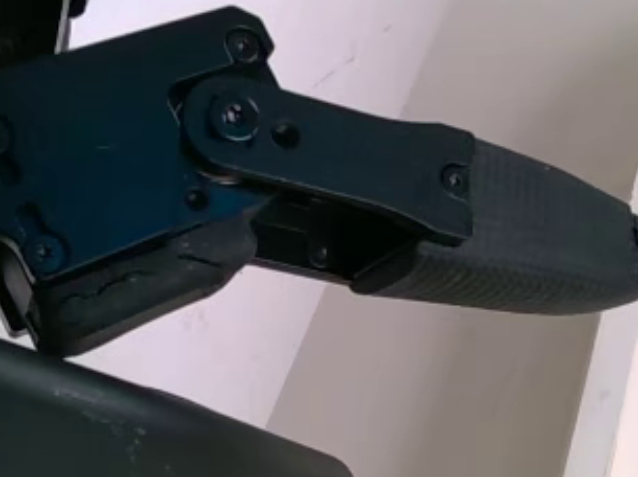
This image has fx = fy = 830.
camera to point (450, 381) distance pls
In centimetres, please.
113.4

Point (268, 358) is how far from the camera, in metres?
0.751

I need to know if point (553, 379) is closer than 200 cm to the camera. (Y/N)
Y

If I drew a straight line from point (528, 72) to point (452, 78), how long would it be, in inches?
4.7

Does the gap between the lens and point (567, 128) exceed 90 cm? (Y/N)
Y

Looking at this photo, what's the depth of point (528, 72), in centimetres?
134.2

